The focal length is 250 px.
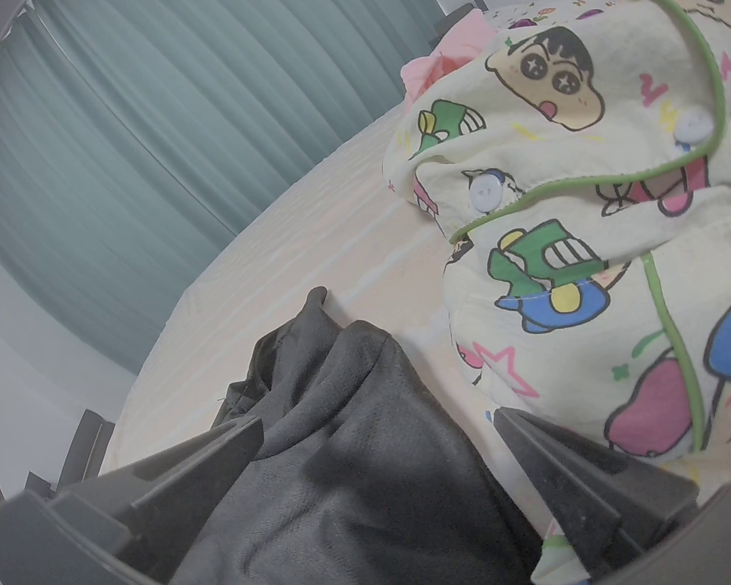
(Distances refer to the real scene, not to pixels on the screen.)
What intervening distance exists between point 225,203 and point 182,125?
47.8cm

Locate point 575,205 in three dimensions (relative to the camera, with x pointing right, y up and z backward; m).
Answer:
(0.069, 0.029, -0.066)

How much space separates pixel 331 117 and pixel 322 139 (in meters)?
0.119

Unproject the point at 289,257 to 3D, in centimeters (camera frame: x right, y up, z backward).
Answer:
(-10.8, 4.9, -35.3)

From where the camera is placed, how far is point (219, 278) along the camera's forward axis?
25.00 inches

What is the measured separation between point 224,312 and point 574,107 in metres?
0.466

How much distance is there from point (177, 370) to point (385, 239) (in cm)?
42.1

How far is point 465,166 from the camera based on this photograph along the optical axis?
3.91 inches

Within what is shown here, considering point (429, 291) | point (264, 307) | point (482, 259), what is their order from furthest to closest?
point (264, 307)
point (429, 291)
point (482, 259)

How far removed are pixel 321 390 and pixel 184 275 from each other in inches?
66.87

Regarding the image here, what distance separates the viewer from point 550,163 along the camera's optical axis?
7.0cm

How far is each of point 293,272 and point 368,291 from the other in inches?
5.89

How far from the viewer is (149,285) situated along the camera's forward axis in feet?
4.451

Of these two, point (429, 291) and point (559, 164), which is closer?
point (559, 164)

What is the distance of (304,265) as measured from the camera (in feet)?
0.983

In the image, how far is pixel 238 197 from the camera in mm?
1247

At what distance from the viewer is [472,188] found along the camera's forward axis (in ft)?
0.329

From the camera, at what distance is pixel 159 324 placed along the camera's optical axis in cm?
152.6

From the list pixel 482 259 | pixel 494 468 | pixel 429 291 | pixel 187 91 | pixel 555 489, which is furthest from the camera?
pixel 187 91

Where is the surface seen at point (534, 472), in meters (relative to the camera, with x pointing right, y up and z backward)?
(0.052, -0.056, -0.059)

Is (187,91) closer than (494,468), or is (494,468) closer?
(494,468)

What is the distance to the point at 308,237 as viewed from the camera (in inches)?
14.03

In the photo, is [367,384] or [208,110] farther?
[208,110]
